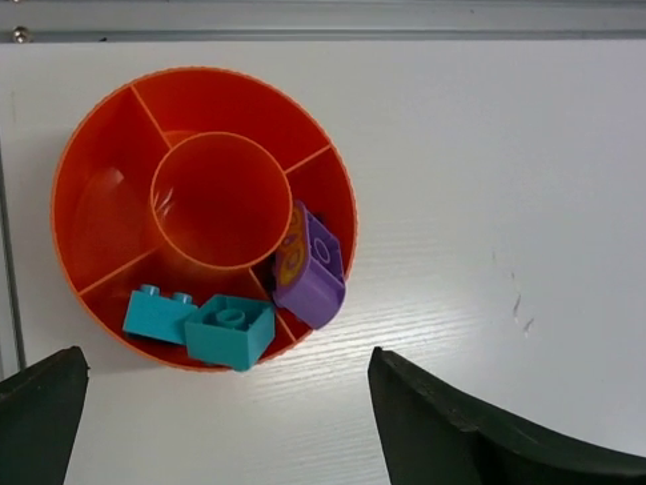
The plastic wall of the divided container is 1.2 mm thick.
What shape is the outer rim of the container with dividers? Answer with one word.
Circle
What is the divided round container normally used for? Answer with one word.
Storage
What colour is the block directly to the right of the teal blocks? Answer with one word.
Purple
Using depth, how far is the bowl at (104, 111) from the purple brick at (313, 281)?
around 12.8 centimeters
how long the purple brick at (313, 281) is?
around 5.5 centimeters
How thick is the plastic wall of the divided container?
1.2 mm
